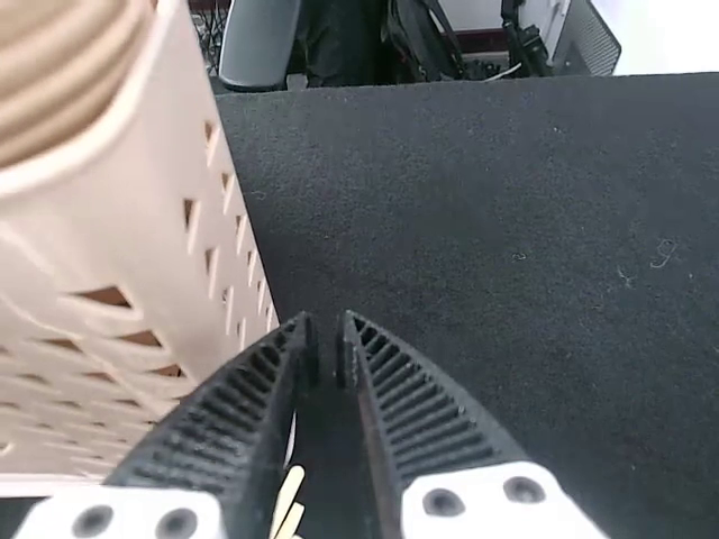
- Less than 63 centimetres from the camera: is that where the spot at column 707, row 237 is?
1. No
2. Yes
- 2
